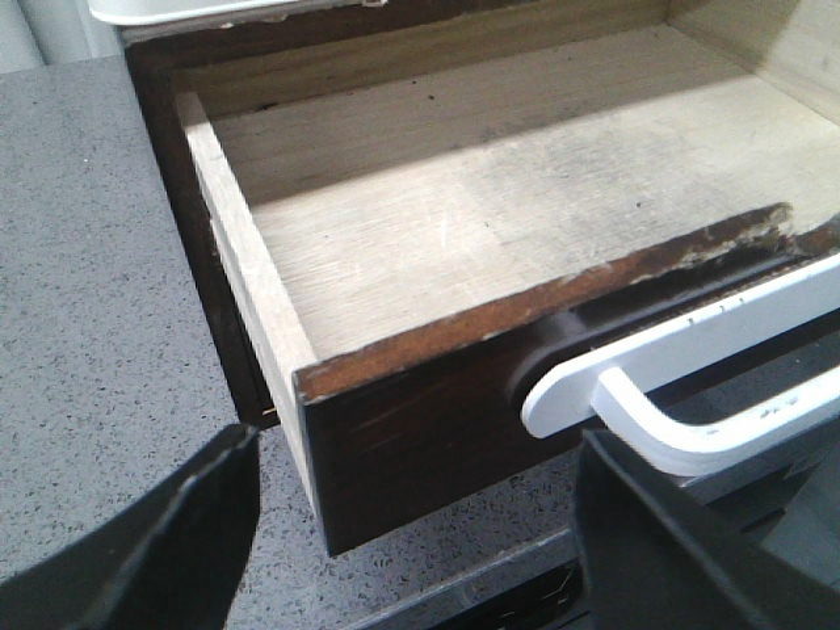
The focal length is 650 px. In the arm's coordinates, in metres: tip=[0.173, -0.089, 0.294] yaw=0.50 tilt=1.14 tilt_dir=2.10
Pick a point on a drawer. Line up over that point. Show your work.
Drawer: at (424, 190)
Going straight down, the gripper lands at: (420, 627)
Error right in the picture ≈ -0.001 m
Error up in the picture ≈ 0.183 m
Picture right, in the arm's axes = (cos(yaw), sin(yaw)) = (cos(0.50), sin(0.50)) = (0.878, 0.479)
Picture up, in the arm's axes = (-sin(yaw), cos(yaw)) = (-0.479, 0.878)
Move = error right * picture right + error up * picture up = -0.001 * (0.878, 0.479) + 0.183 * (-0.479, 0.878) = (-0.089, 0.160) m
Target = tip + move = (0.173, -0.089) + (-0.089, 0.160) = (0.084, 0.071) m
Length of the move = sqrt((-0.089)^2 + 0.160^2) = 0.183 m
Lined up before moving (within 0.02 m)? 0.183 >= 0.02, so no
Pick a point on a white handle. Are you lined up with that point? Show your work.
White handle: at (605, 381)
Going straight down, the gripper lands at: (420, 627)
Error right in the picture ≈ 0.048 m
Error up in the picture ≈ 0.043 m
Picture right, in the arm's axes = (cos(yaw), sin(yaw)) = (cos(0.50), sin(0.50)) = (0.878, 0.479)
Picture up, in the arm's axes = (-sin(yaw), cos(yaw)) = (-0.479, 0.878)
Move = error right * picture right + error up * picture up = 0.048 * (0.878, 0.479) + 0.043 * (-0.479, 0.878) = (0.022, 0.061) m
Target = tip + move = (0.173, -0.089) + (0.022, 0.061) = (0.195, -0.028) m
Length of the move = sqrt(0.022^2 + 0.061^2) = 0.065 m
Lined up (within 0.02 m)? 0.065 >= 0.02, so no
